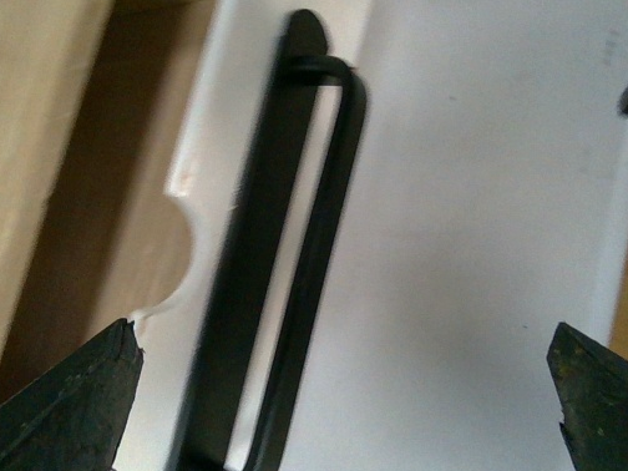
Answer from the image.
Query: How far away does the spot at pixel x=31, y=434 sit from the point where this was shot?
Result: 2.6 in.
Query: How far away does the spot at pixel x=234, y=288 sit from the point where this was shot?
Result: 7.4 in.
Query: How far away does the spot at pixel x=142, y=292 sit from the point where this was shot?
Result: 11.8 in.
